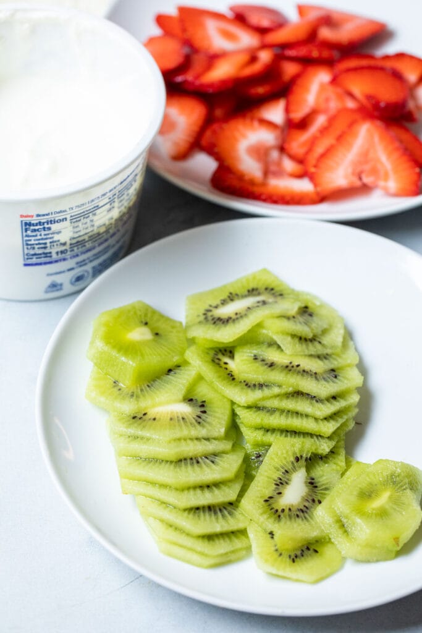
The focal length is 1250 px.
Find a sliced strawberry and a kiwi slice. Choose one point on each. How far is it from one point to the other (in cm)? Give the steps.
Sliced strawberry: pixel (267, 188), depth ≈ 54.5 cm
Kiwi slice: pixel (183, 468), depth ≈ 44.0 cm
Offset in the image plane ≈ 11.5 cm
Depth offset = 54.5 - 44.0 = 10.5 cm
Total distance = √(offset in the image plane² + depth offset²) = √(11.5² + 10.5²) = 15.6 cm
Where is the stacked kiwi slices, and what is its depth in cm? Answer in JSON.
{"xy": [169, 436], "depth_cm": 44.3}
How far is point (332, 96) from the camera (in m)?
0.57
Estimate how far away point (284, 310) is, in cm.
48.2
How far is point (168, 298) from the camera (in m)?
0.51
